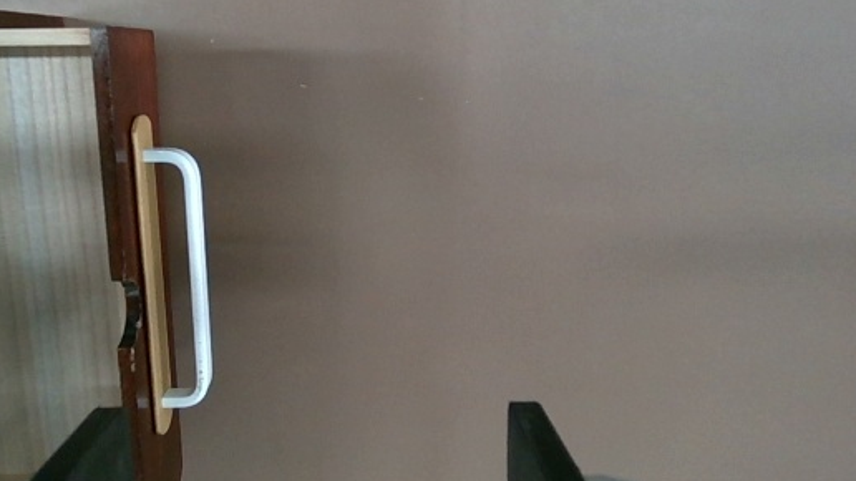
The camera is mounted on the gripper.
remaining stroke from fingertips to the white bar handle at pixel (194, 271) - 0.234m
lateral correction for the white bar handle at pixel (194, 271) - left
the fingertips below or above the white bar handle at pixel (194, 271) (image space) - below
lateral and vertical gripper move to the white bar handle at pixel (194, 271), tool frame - 0.091m to the left / 0.044m down
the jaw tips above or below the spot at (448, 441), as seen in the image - above
